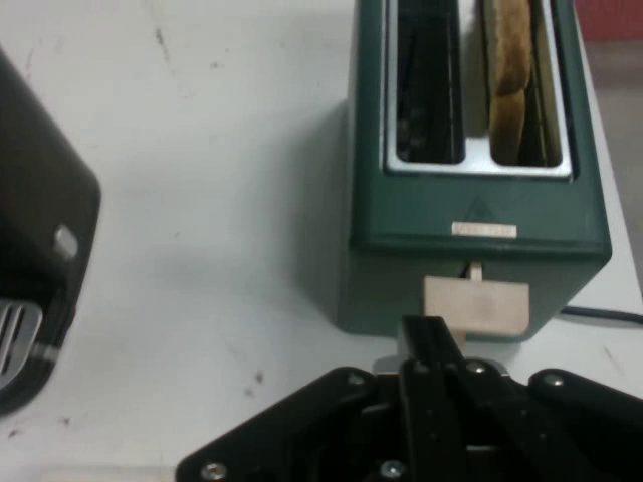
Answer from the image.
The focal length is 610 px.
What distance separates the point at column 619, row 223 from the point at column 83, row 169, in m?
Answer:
The straight-line distance between the point at column 619, row 223 and the point at column 83, row 169 is 0.402 m.
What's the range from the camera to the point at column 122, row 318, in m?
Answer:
From where the picture was taken, the point at column 122, row 318 is about 0.434 m away.
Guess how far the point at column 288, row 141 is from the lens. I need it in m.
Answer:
From the lens, the point at column 288, row 141 is about 0.497 m away.
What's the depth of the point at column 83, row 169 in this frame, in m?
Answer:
The point at column 83, row 169 appears at a camera distance of 0.459 m.
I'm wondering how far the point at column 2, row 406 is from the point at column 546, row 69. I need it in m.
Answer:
From the point at column 546, row 69 to the point at column 2, row 406 it is 0.393 m.
